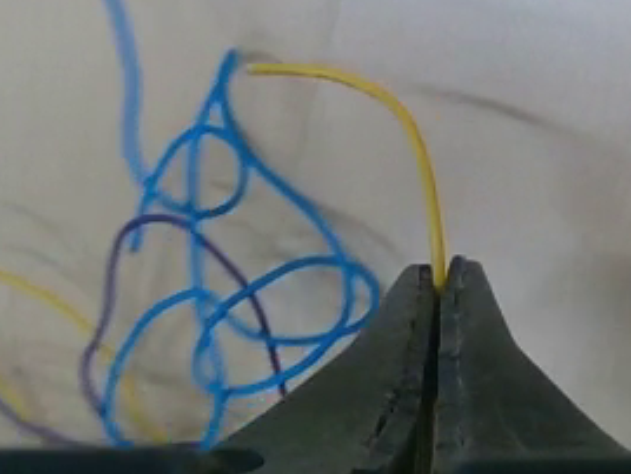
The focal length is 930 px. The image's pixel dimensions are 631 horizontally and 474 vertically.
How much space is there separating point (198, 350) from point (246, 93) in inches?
2.43

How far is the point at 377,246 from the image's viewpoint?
20.2cm

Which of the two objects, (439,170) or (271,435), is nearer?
(271,435)

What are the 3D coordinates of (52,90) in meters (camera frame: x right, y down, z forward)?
(-0.062, -0.036, 0.236)

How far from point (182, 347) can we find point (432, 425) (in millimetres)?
147

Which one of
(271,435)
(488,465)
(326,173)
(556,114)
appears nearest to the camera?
(488,465)

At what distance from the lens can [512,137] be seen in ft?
0.602

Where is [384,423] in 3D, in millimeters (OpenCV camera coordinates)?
(6, 17, 86)

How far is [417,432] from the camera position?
86 mm

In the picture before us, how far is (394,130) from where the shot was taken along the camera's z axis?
7.69 inches

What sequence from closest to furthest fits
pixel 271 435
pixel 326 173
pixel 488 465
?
pixel 488 465
pixel 271 435
pixel 326 173

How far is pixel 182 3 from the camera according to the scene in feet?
0.704

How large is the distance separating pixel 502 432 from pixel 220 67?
14.7cm

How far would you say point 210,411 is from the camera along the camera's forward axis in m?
0.229

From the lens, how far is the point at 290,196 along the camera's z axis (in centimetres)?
21.0

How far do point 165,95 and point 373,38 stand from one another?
5.4 cm

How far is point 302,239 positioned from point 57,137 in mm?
70

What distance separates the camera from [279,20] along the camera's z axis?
0.669 ft

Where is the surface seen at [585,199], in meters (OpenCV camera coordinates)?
(0.053, -0.007, 0.178)

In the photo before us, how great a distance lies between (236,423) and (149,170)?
0.062 metres

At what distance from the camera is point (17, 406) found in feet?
0.846

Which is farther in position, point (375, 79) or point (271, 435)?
point (375, 79)

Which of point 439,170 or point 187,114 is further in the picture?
point 187,114
